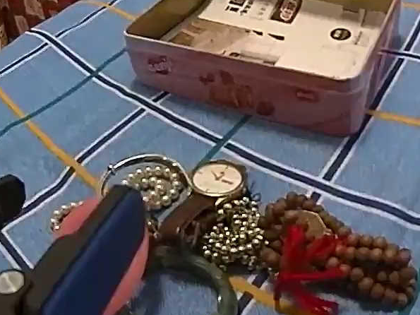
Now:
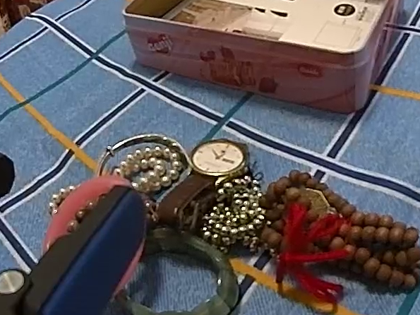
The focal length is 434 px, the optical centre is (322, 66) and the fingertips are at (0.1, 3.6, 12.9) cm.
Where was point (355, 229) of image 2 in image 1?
[350, 249]
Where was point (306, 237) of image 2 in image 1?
[304, 256]
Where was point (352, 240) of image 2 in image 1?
[347, 260]
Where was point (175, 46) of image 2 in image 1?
[175, 67]
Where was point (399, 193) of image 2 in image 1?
[392, 216]
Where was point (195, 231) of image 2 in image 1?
[195, 249]
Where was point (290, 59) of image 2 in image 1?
[287, 84]
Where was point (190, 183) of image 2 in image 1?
[191, 204]
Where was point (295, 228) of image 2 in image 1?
[293, 248]
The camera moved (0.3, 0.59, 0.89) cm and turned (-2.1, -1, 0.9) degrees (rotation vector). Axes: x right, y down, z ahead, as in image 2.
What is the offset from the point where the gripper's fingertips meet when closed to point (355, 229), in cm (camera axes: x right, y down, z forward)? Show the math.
Match in image 1: (350, 249)
Lens distortion: too large to triangulate
Depth ≈ 19.0 cm
Right of the camera ≈ 1.5 cm
Down from the camera ≈ 7.5 cm
Offset = (right, down, depth) - fingertips = (1.5, 7.5, 19.0) - (0.1, 3.6, 12.9) = (1.4, 3.9, 6.1) cm
Between the fingers? no
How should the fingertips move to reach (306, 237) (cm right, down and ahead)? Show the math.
Match in image 1: (304, 256)
Lens distortion: too large to triangulate
Depth ≈ 18.2 cm
Right of the camera ≈ -0.7 cm
Down from the camera ≈ 7.6 cm
Offset = (right, down, depth) - fingertips = (-0.7, 7.6, 18.2) - (0.1, 3.6, 12.9) = (-0.8, 4.0, 5.3) cm
Between the fingers? no
